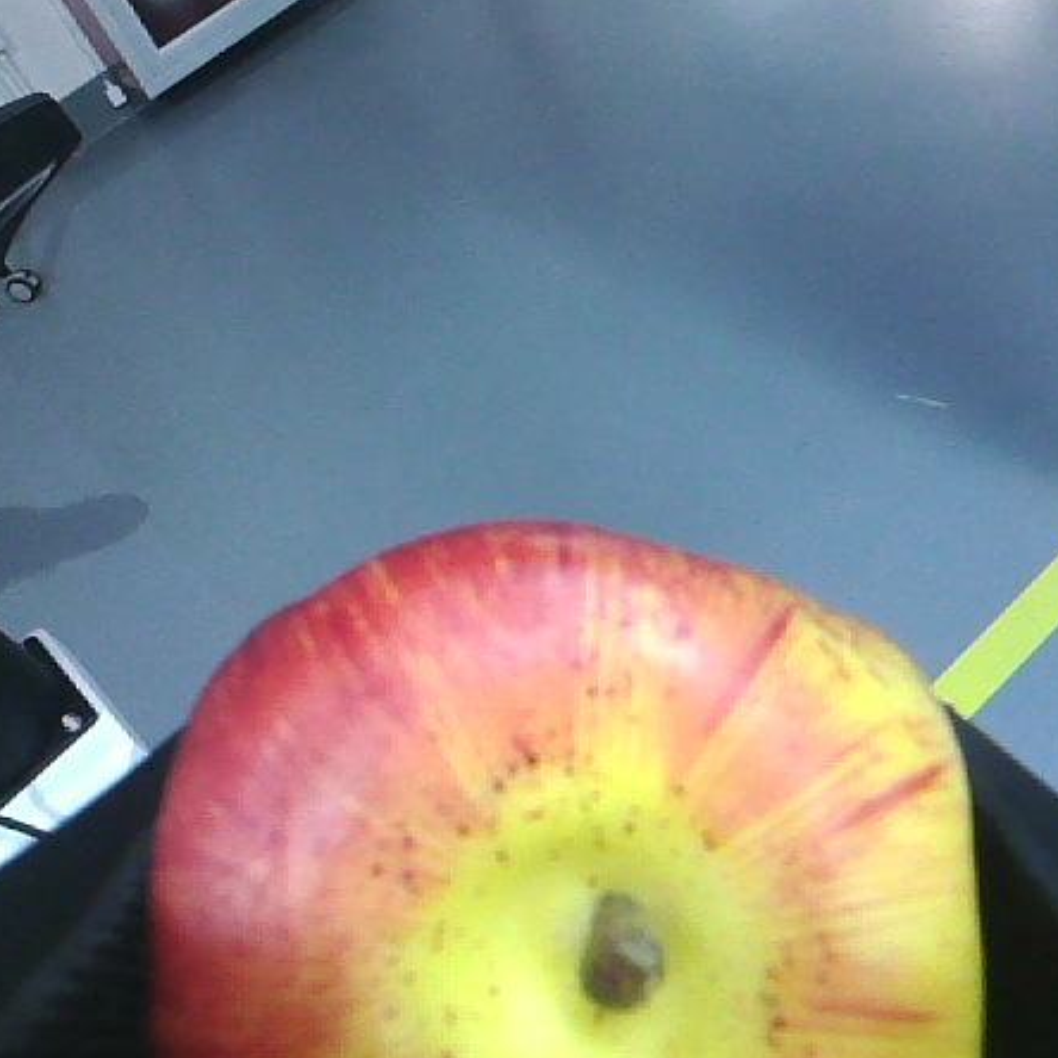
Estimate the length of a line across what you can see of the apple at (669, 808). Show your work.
True size ≈ 6.1 cm
Edges: (163, 808), (968, 808)
Size in pixels = 968 - 163 = 805 px
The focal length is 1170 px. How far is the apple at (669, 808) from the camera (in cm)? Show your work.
Depth = focal length · true size / size in pixels = 1170 · 6.1 / 805 = 8.9 cm
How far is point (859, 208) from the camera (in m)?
1.92
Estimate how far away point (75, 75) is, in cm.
300.3
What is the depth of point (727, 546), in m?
1.52
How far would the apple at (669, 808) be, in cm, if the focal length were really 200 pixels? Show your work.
Depth = focal length · true size / size in pixels = 200 · 6.1 / 805 = 1.5 cm
